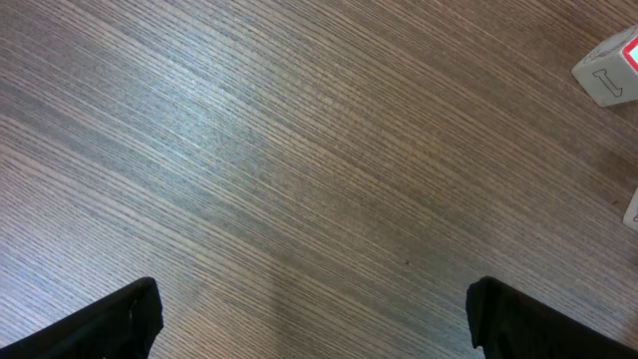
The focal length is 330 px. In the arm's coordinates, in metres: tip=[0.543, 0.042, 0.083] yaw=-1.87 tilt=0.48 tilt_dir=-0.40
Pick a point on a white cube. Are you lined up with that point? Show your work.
White cube: at (605, 73)
Going straight down, the gripper lands at: (310, 240)
Offset right in the image ≈ 0.162 m
Offset up in the image ≈ 0.095 m
Image right, in the arm's axes = (cos(yaw), sin(yaw)) = (cos(-1.87), sin(-1.87)) = (-0.295, -0.956)
Image up, in the arm's axes = (-sin(yaw), cos(yaw)) = (0.956, -0.295)
Move = offset right × image right + offset up × image up = 0.162 × (-0.295, -0.956) + 0.095 × (0.956, -0.295) = (0.043, -0.183) m
Target = tip + move = (0.543, 0.042) + (0.043, -0.183) = (0.586, -0.141) m
Distance to move = √(0.043² + (-0.183)²) = 0.188 m
Lined up (within 0.02 m)? 0.188 ≥ 0.02, so no
